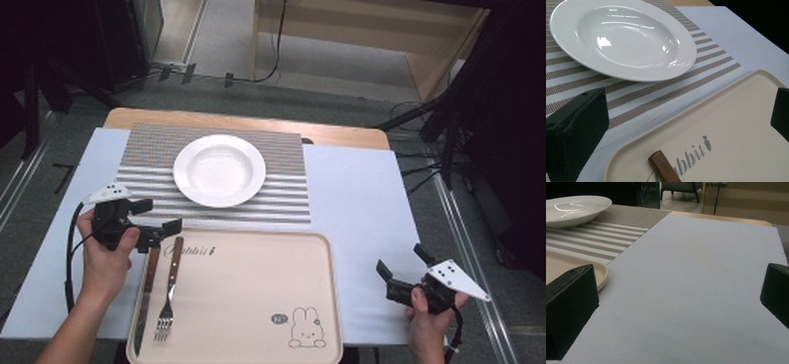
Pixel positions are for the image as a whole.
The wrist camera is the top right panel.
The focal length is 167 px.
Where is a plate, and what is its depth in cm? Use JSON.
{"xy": [621, 36], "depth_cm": 28.1}
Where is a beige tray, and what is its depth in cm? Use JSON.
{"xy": [739, 124], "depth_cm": 25.0}
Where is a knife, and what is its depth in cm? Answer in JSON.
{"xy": [663, 167], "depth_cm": 16.3}
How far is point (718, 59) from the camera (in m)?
0.354
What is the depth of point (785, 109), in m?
0.085
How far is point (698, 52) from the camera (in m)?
0.346
